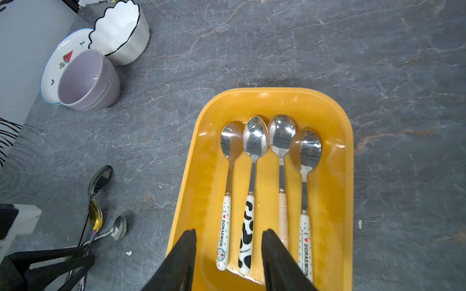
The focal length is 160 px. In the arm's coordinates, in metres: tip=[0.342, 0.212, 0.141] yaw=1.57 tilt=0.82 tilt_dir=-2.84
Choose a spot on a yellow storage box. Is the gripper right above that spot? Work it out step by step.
Yellow storage box: pixel (272, 91)
Going straight down, the gripper lands at: (259, 218)
Gap right in the picture ≈ 0.030 m
Gap up in the picture ≈ 0.130 m
Picture right, in the arm's axes = (cos(yaw), sin(yaw)) = (cos(1.57), sin(1.57)) = (0.001, 1.000)
Picture up, in the arm's axes = (-sin(yaw), cos(yaw)) = (-1.000, 0.001)
Move = gap right × picture right + gap up × picture up = 0.030 × (0.001, 1.000) + 0.130 × (-1.000, 0.001) = (-0.130, 0.030) m
Target = tip + move = (0.342, 0.212) + (-0.130, 0.030) = (0.212, 0.242) m
Length of the move = √((-0.130)² + 0.030²) = 0.133 m
Lined up (within 0.02 m)? 0.133 ≥ 0.02, so no
